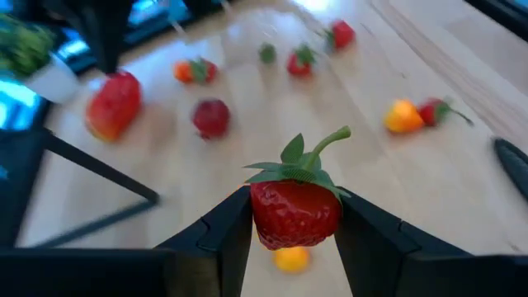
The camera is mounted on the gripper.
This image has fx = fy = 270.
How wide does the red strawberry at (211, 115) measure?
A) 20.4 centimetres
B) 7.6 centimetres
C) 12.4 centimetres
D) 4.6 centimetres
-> D
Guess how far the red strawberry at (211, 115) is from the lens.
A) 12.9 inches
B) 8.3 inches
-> A
